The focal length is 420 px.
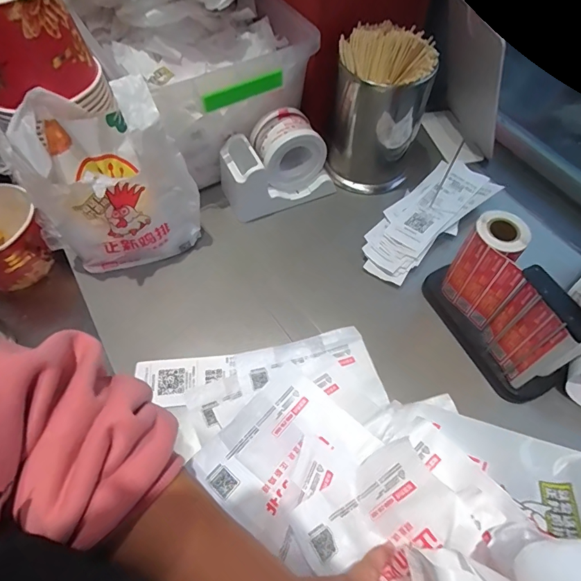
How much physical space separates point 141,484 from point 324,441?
0.662 feet

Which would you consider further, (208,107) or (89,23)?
(89,23)

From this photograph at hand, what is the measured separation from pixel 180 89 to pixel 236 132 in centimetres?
10.7

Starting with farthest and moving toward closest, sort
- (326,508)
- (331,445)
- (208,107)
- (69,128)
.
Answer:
(208,107)
(69,128)
(331,445)
(326,508)

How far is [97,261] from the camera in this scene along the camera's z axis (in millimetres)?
537

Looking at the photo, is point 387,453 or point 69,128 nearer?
point 387,453

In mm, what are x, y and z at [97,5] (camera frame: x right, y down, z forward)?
(-256, -378, 560)

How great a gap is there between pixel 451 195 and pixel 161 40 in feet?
1.478

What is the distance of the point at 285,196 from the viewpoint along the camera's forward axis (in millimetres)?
595

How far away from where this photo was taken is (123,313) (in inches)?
21.30

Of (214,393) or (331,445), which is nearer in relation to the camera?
(331,445)

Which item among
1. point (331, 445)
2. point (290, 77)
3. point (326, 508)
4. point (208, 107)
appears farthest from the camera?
point (290, 77)

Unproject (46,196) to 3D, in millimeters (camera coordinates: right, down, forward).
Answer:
(-259, -100, 450)

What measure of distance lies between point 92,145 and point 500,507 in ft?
1.662

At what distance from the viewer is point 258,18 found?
0.609 m

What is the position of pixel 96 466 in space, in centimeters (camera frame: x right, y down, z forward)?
(-10.0, 9.1, 21.8)

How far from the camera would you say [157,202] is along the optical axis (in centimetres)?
50.1

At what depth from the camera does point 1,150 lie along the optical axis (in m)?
0.554

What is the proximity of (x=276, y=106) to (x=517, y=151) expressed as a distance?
38.1 centimetres

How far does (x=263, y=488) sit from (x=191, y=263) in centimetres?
31.5

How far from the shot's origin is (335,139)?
0.616 metres

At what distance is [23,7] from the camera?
1.259 ft

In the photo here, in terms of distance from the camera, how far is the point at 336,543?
32.4 centimetres
